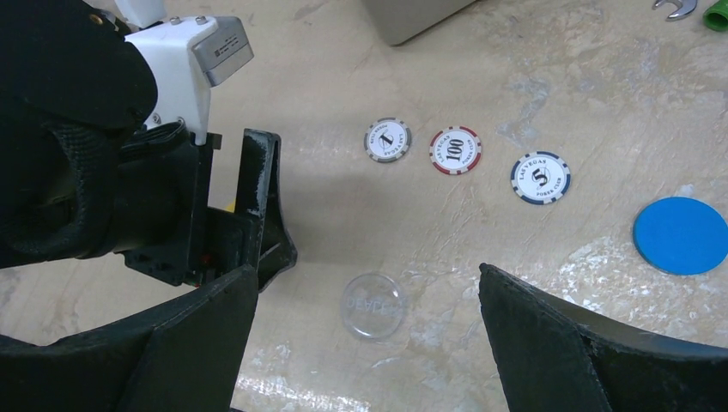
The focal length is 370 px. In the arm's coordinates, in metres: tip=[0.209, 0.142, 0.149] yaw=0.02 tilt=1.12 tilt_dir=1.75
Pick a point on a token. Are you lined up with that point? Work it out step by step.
Token: at (539, 173)
Where the gripper would land, going straight down: (427, 297)
Offset right in the image ~ 0.087 m
Offset up in the image ~ 0.085 m
Image right, in the arm's axes = (cos(yaw), sin(yaw)) = (cos(0.02), sin(0.02)) = (1.000, 0.020)
Image up, in the arm's axes = (-sin(yaw), cos(yaw)) = (-0.020, 1.000)
Move = offset right * image right + offset up * image up = 0.087 * (1.000, 0.020) + 0.085 * (-0.020, 1.000) = (0.085, 0.087) m
New position = tip + move = (0.209, 0.142) + (0.085, 0.087) = (0.294, 0.229) m
Distance to move = sqrt(0.085**2 + 0.087**2) = 0.122 m
Lined up (within 0.02 m)? 0.122 >= 0.02, so no
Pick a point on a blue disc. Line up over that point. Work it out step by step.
Blue disc: at (681, 227)
Where the gripper would land, going straight down: (427, 297)
Offset right in the image ~ 0.166 m
Offset up in the image ~ 0.039 m
Image right, in the arm's axes = (cos(yaw), sin(yaw)) = (cos(0.02), sin(0.02)) = (1.000, 0.020)
Image up, in the arm's axes = (-sin(yaw), cos(yaw)) = (-0.020, 1.000)
Move = offset right * image right + offset up * image up = 0.166 * (1.000, 0.020) + 0.039 * (-0.020, 1.000) = (0.165, 0.042) m
New position = tip + move = (0.209, 0.142) + (0.165, 0.042) = (0.374, 0.184) m
Distance to move = sqrt(0.165**2 + 0.042**2) = 0.170 m
Lined up already (within 0.02 m)? 0.170 >= 0.02, so no
